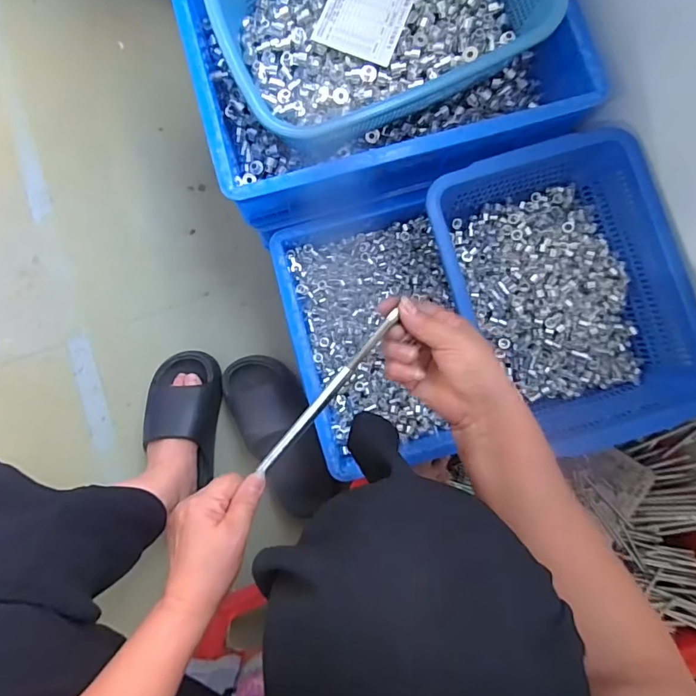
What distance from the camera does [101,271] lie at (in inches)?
29.52

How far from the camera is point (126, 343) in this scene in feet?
2.44

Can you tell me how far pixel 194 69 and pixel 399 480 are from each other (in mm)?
450

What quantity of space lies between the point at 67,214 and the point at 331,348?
0.54 metres

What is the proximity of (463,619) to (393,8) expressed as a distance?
1.812 ft

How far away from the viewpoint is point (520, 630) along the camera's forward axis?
9.07 inches

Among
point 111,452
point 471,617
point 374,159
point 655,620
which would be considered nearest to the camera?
point 471,617

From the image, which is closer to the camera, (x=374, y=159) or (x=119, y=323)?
(x=374, y=159)

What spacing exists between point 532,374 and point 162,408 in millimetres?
500

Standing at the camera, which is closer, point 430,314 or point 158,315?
point 430,314

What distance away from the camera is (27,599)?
36.1 cm

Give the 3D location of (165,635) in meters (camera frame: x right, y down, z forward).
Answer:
(-0.140, 0.214, 0.359)

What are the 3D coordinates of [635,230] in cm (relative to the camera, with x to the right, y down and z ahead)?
(31.4, -13.4, 53.1)

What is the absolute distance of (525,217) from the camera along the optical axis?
0.55 m

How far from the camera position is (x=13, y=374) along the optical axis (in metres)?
0.71

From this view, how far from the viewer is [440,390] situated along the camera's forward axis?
0.42m

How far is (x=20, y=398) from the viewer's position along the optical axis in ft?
2.31

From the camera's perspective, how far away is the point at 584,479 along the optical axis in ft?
2.07

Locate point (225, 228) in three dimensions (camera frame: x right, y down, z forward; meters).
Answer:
(-0.211, -0.208, 0.757)

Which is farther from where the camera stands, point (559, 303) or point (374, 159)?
point (559, 303)

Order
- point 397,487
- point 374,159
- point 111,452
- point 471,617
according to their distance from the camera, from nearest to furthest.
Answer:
point 471,617 → point 397,487 → point 374,159 → point 111,452

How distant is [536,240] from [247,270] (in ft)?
1.45

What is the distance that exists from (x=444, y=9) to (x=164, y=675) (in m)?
0.68
